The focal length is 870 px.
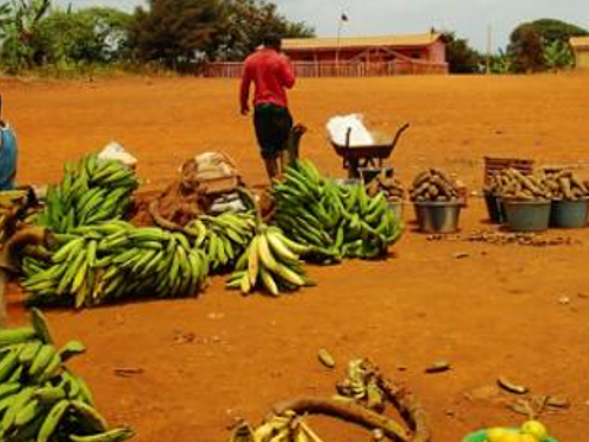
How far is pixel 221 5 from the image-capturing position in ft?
166

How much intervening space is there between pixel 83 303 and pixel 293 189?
237 cm

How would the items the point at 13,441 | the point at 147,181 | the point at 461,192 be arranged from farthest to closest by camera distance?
the point at 147,181 → the point at 461,192 → the point at 13,441

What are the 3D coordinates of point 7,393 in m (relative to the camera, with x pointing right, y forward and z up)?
(-1.18, 3.55, -0.71)

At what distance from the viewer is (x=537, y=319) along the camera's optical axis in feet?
20.4

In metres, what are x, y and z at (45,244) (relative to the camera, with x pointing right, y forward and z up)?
(-1.07, 3.72, -0.10)

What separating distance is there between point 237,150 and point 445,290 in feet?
41.3

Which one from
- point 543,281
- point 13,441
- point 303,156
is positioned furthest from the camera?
point 303,156

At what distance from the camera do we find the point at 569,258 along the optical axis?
8167 millimetres

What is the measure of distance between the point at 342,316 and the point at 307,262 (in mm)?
1924

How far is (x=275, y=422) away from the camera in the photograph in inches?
132

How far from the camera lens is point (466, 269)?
25.7 feet

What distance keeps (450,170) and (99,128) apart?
1028 cm

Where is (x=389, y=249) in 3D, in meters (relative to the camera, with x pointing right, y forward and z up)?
(0.95, 8.74, -0.29)

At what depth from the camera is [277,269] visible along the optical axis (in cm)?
724

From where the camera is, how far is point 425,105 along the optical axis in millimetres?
25730

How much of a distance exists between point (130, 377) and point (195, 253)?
79.0 inches

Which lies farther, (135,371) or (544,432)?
(135,371)

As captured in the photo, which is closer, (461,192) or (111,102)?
(461,192)

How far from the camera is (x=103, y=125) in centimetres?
2264

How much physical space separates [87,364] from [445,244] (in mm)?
4724

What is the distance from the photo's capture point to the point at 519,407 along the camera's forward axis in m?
4.74
